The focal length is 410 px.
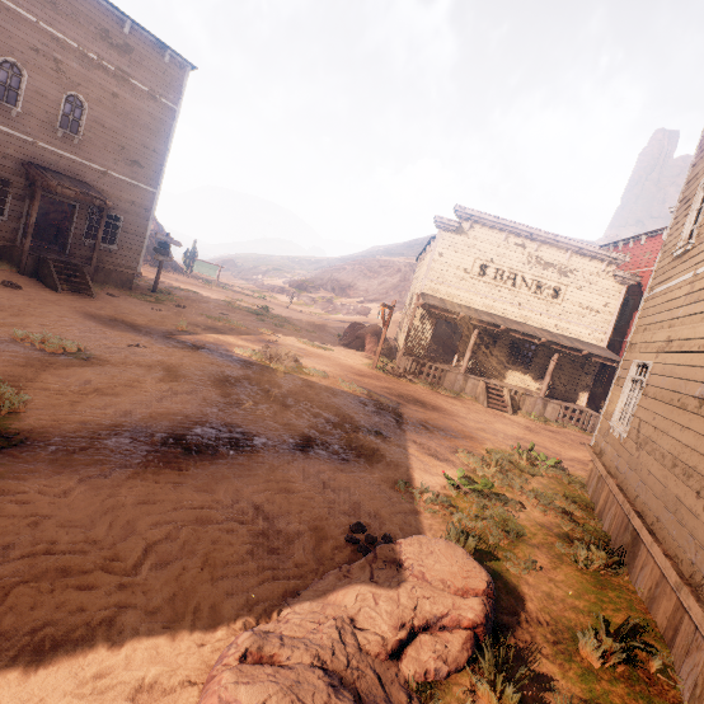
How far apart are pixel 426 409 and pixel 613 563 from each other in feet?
26.3

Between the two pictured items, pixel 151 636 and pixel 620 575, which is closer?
pixel 151 636

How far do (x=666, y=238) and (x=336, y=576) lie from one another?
35.2 ft

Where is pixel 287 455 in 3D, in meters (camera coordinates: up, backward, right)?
(-1.75, -7.00, -1.07)

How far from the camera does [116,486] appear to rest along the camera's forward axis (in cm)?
489

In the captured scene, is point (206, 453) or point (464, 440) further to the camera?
point (464, 440)

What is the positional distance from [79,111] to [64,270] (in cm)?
1315

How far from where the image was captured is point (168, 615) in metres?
3.40

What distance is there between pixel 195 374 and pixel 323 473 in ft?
15.7

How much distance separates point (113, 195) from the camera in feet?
61.0

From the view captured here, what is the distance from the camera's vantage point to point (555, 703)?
3521 millimetres

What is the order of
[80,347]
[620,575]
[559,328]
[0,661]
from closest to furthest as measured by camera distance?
[0,661], [620,575], [80,347], [559,328]

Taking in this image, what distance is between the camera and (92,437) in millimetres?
5784

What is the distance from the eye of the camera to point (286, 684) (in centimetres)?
267

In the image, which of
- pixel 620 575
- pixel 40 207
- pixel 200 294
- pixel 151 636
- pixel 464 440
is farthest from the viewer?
pixel 200 294

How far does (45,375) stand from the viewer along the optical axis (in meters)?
7.32

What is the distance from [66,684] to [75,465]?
9.43 feet

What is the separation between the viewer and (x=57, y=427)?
5.82 m

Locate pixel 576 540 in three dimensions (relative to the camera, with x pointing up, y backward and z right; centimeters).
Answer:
(-311, -663, 372)

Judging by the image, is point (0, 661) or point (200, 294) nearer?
point (0, 661)

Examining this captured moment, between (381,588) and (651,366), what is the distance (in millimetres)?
6783

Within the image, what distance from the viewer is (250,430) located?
25.2 feet

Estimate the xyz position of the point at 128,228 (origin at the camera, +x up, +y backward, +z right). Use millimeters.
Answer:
(5854, -19516, -10434)
